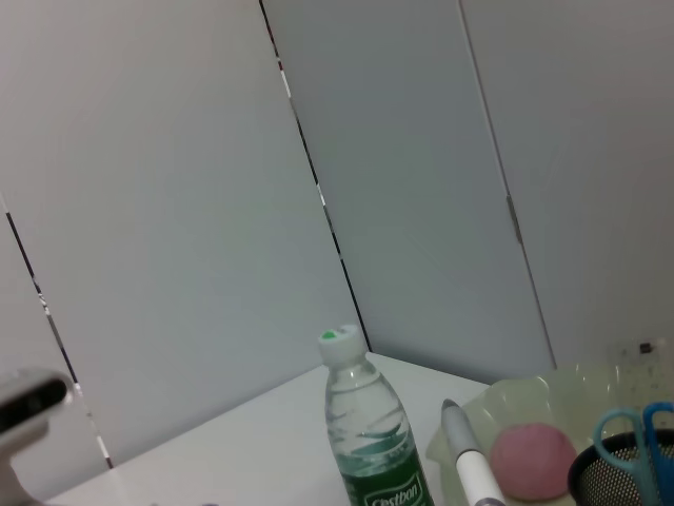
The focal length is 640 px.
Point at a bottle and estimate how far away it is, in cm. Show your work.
Location: (364, 443)
Edge pixels: (328, 434), (404, 411)
Size in the image = sqrt((404 - 328)**2 + (434 - 411)**2) = 79 px
True size ~ 5.7 cm
Distance = focal length * true size / size in the image = 640 * 5.7 / 79 = 46.2 cm
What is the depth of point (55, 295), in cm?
78.7
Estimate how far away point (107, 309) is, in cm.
81.3
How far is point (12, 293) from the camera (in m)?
0.77
